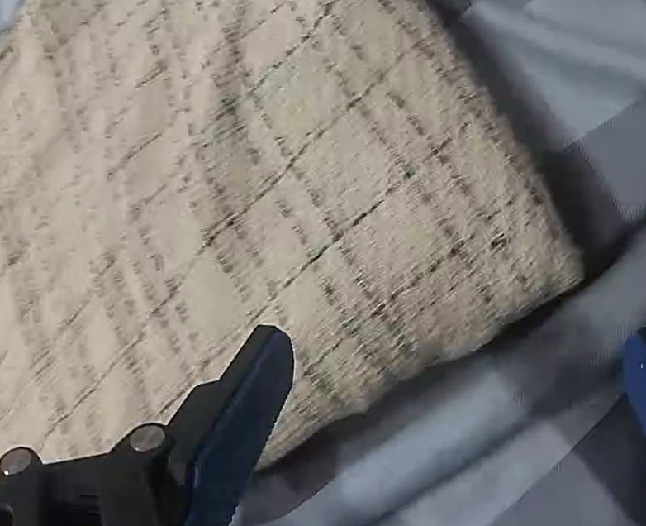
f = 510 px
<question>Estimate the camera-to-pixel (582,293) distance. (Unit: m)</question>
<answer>about 0.147 meters</answer>
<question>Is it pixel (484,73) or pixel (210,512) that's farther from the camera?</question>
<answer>pixel (484,73)</answer>
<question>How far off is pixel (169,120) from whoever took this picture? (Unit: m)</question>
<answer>about 0.213 meters</answer>
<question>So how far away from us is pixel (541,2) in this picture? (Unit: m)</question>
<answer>about 0.161 meters</answer>
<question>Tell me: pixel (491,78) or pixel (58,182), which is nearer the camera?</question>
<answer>pixel (491,78)</answer>
